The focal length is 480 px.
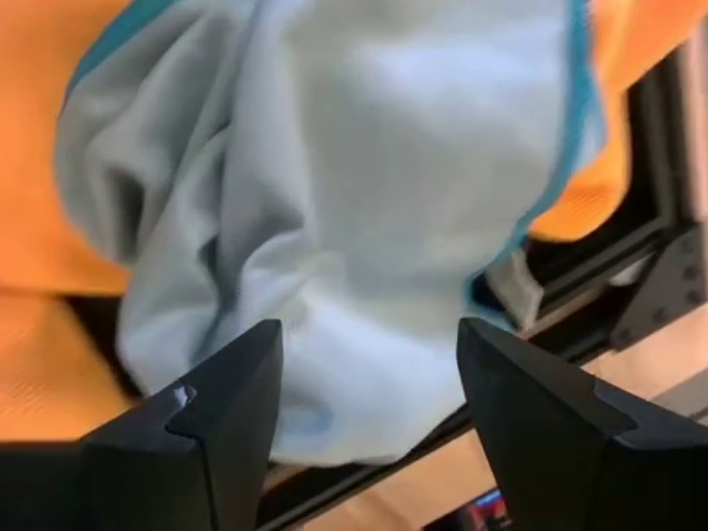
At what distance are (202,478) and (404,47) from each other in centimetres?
10.6

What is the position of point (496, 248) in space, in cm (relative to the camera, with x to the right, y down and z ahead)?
(5.2, -0.6, 18.0)

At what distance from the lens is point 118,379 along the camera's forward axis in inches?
7.76

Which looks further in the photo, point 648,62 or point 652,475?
point 648,62

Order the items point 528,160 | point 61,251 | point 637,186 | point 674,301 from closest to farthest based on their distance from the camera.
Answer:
point 528,160, point 61,251, point 637,186, point 674,301

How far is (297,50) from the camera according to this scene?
4.30 inches

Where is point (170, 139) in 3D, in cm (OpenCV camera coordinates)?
(-4.7, -3.2, 12.2)

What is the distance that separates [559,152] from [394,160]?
5.7 centimetres

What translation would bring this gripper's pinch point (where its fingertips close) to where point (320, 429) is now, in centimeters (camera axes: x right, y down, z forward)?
(-1.6, 2.9, 2.8)

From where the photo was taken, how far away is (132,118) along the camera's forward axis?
0.121 m

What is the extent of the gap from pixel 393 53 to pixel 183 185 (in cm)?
6.0

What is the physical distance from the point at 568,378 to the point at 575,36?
10.6 cm

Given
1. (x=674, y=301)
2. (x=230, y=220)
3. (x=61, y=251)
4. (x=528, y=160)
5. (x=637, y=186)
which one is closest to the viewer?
(x=230, y=220)

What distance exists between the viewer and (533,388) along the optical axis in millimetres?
76

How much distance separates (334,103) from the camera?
11.7cm

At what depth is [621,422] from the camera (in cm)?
6.3

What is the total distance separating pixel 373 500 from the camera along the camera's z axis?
0.323m

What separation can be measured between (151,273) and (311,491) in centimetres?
21.4

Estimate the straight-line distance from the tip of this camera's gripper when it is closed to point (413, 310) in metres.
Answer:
0.056

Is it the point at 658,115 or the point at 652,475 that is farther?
the point at 658,115

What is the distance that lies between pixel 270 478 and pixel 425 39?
0.261m

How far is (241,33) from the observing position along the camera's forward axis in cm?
11.4

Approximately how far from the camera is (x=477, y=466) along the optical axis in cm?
33.5

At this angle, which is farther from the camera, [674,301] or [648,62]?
[674,301]

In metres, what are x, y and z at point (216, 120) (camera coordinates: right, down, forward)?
(-0.034, -0.035, 0.116)

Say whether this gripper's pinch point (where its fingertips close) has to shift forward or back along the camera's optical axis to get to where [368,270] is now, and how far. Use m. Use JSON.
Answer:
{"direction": "forward", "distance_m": 0.036}

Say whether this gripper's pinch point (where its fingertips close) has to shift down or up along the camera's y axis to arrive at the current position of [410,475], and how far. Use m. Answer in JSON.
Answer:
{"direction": "down", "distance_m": 0.121}
